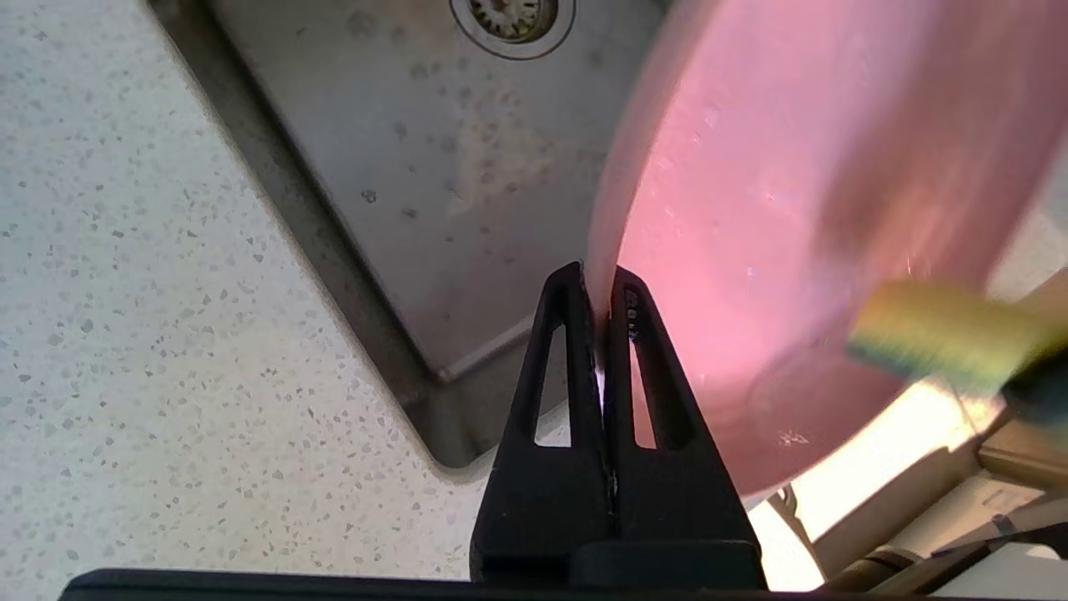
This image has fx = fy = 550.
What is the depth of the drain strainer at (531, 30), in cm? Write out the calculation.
Physical size ~ 10.3 cm
Edge pixels: (462, 30), (569, 30)
Size in pixels = 569 - 462 = 107 px
Distance = focal length * physical size / size in pixels = 550 * 10.3 / 107 = 52.9 cm
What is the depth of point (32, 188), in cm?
22.1
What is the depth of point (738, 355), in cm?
18.3
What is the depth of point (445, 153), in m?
0.481
